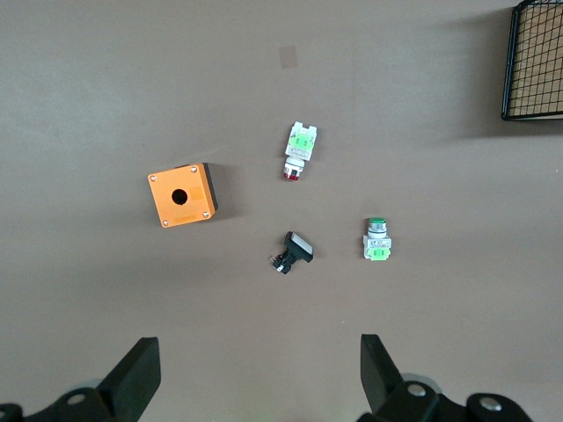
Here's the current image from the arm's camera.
- How far is the red button at (298,149) from me, looking through this camera?
- 49.5 cm
- Quick sanity check: the surface at (532,32) more than 30 cm out from the camera?
- yes
- Say how far the surface at (40,207) is from the red button at (298,149).
- 41.4 cm
- If you measured straight from the surface at (532,32) to the surface at (76,118) with a ruler, what would you get?
- 66.7 cm
- how far is the surface at (318,103) from the surface at (333,250) in real life
- 23.1 cm
- please estimate depth for the surface at (519,92)
- 49.3 cm
- What depth does the camera see the surface at (333,250) at?
- 55.7 cm
- the surface at (318,103) further than 33 cm from cam
- yes
